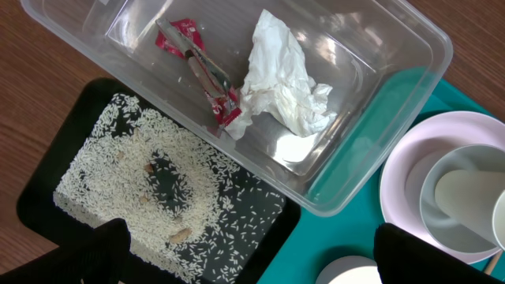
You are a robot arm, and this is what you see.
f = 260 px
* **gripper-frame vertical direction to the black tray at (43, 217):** down
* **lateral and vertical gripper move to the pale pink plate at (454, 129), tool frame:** right: 9.7 inches / down: 2.0 inches
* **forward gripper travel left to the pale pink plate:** 8.5 inches
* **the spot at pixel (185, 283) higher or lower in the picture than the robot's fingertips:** lower
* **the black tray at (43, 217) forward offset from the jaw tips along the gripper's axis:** 6.6 inches
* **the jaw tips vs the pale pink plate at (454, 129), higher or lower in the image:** lower
